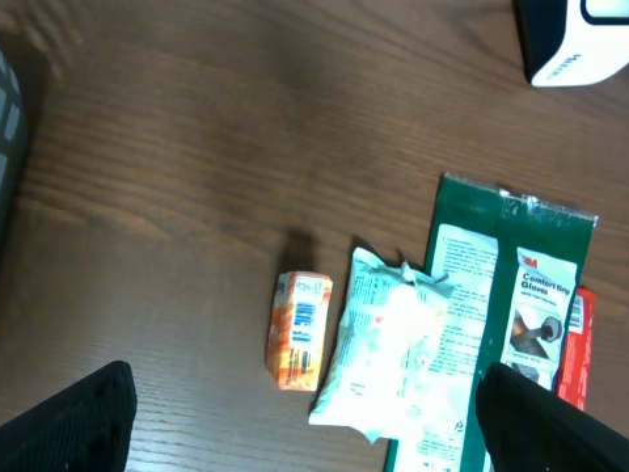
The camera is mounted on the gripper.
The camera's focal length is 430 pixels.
- How far would I have to move to get from the spot at (598, 190) to the spot at (271, 303) in a straight line? In centimeters, please. Round it. Number only.
= 32
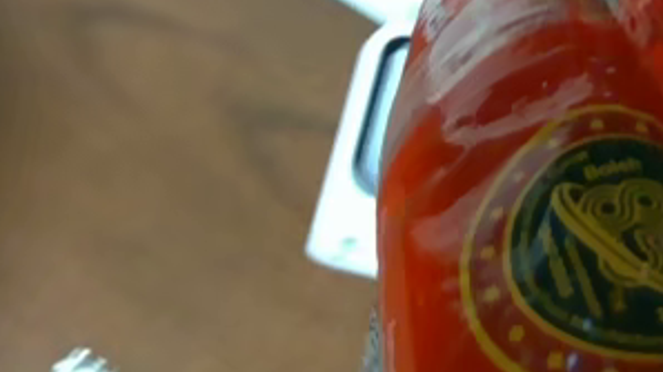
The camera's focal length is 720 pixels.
- How far would I have to move to get from the spot at (285, 119) to the spot at (52, 139) in a straight line? In centimeters, please. Round it. Number only.
= 12
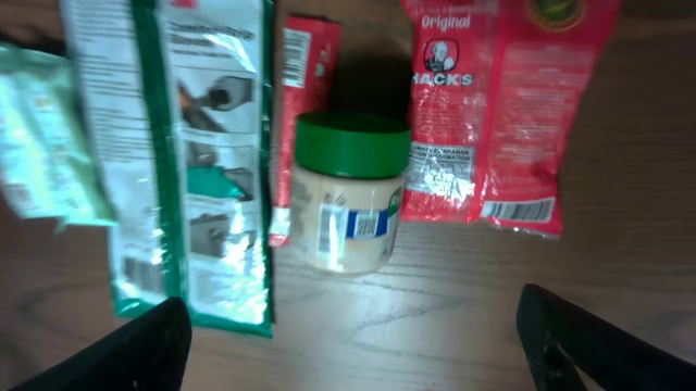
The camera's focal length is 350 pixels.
- How far would I have to move to get from the spot at (400, 183) to the spot at (394, 199) in a straight line? In centimeters, please. Round it. Number only.
= 1
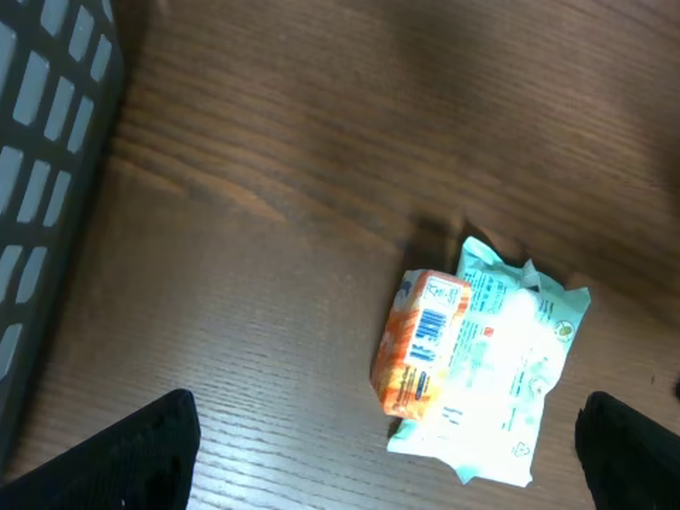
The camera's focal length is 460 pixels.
- How far would I have to move to get from the spot at (493, 118) to the spot at (608, 407) in a straight line? In centimeters, please. Round it. Number only.
= 24
